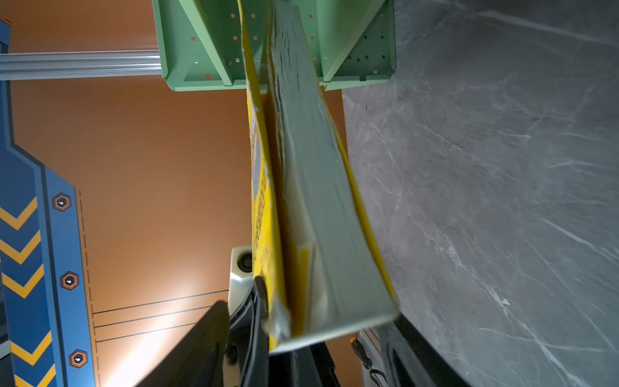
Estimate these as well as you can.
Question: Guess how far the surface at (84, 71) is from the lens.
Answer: Looks like 58.5 cm.

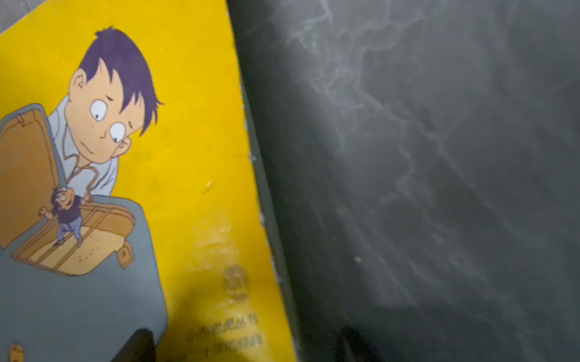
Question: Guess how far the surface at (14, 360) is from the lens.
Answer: Looks like 10.4 cm.

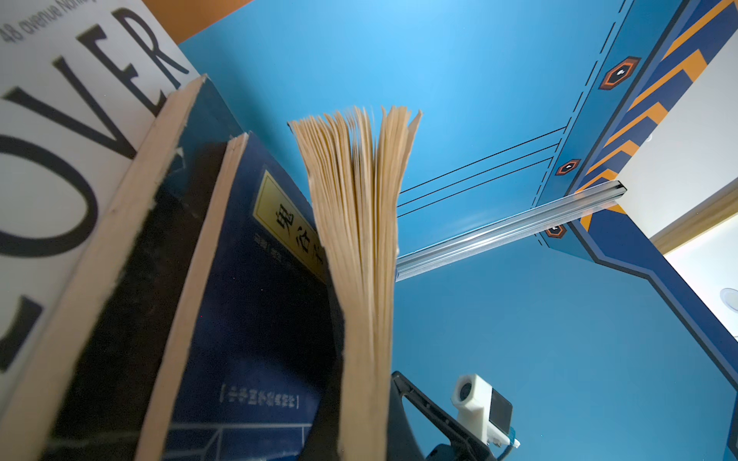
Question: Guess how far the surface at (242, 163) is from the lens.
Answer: Looks like 12.5 cm.

